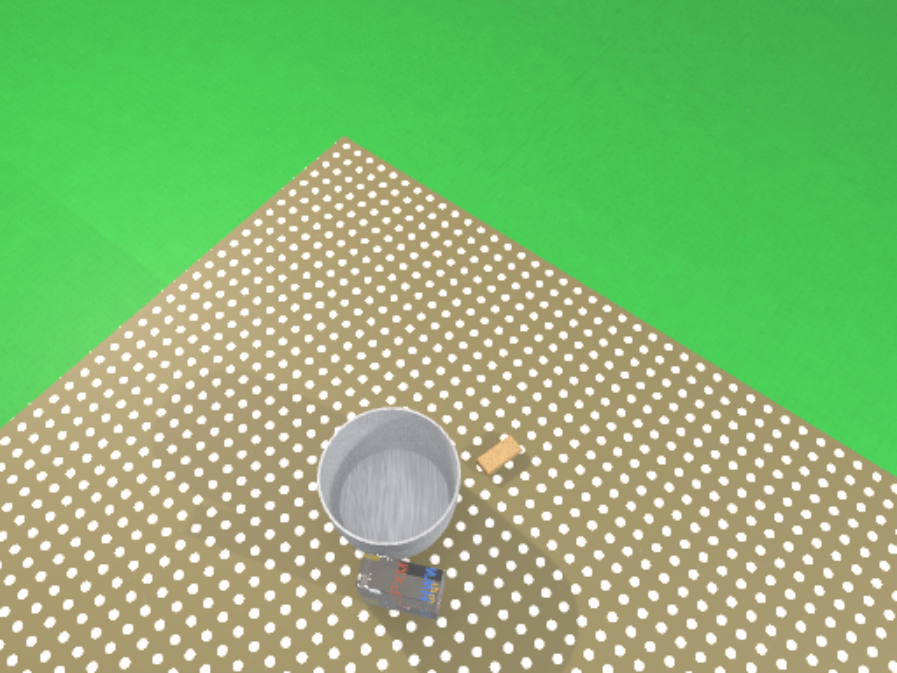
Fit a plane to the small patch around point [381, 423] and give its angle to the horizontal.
about 88 degrees
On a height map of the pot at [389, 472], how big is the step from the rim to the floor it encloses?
about 10 cm
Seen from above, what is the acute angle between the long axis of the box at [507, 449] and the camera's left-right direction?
about 37 degrees
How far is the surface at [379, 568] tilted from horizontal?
about 0 degrees
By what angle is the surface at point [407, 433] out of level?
about 85 degrees
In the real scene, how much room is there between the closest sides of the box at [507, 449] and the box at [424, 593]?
about 14 cm
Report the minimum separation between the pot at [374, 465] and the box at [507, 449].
about 4 cm
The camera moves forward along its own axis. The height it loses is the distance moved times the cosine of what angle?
about 29 degrees
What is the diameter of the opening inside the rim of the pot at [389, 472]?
about 14 cm
